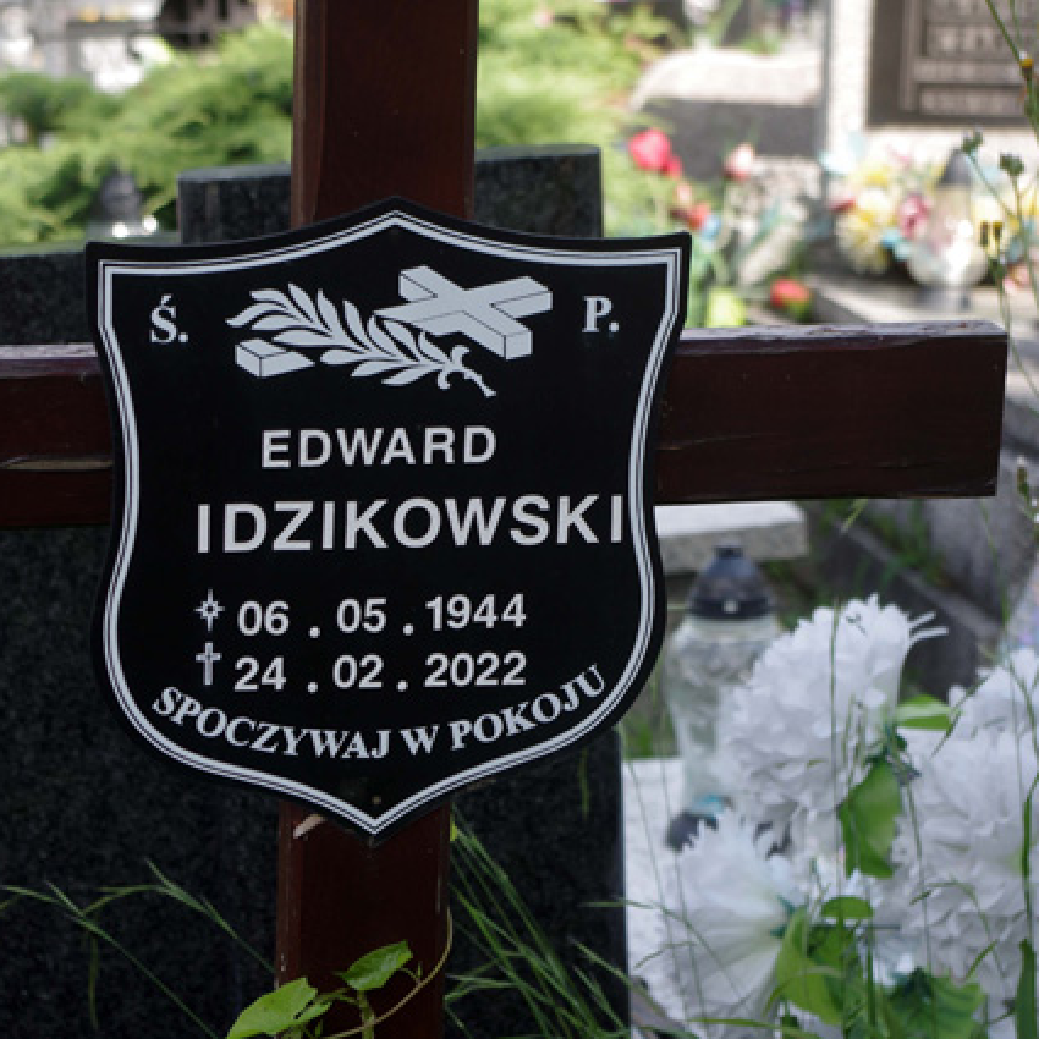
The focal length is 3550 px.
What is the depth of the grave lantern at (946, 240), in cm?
525.0
